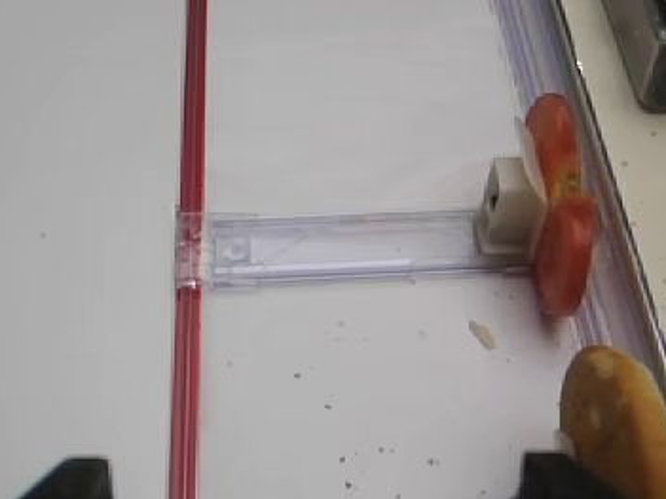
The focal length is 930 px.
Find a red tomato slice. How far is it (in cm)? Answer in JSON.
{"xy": [572, 221], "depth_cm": 34.8}
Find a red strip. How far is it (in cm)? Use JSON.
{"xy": [188, 302], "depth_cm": 39.4}
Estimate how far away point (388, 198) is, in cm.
42.6
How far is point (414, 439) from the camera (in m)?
0.36
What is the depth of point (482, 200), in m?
0.40
